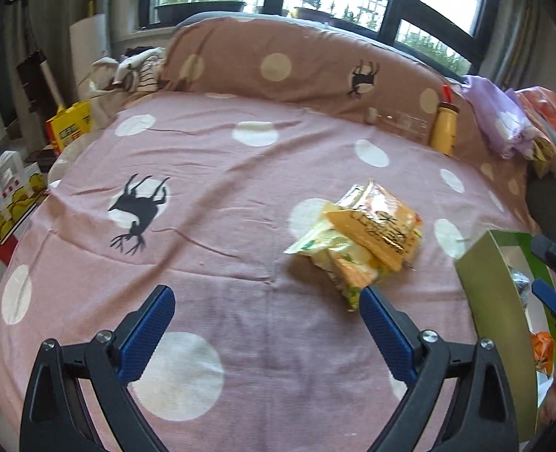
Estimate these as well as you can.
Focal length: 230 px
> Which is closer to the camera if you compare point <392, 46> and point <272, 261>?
Point <272, 261>.
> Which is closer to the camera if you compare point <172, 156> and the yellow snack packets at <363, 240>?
The yellow snack packets at <363, 240>.
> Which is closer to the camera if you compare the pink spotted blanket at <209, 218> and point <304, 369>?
Point <304, 369>.
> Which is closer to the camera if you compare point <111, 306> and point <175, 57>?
Point <111, 306>.
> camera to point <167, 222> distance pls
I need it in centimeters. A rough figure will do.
21 cm.
